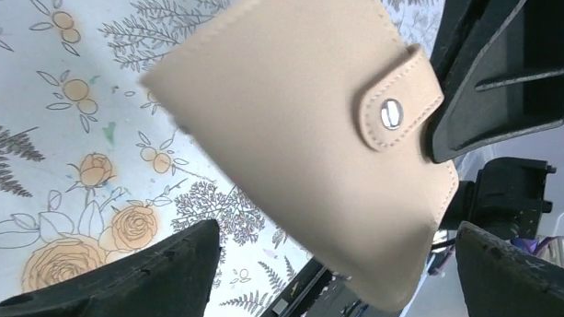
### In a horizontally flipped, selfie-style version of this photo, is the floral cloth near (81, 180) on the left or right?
right

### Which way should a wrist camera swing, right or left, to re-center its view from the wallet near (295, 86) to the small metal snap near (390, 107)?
right

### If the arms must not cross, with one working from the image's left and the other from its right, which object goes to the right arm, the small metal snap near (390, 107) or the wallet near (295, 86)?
the small metal snap

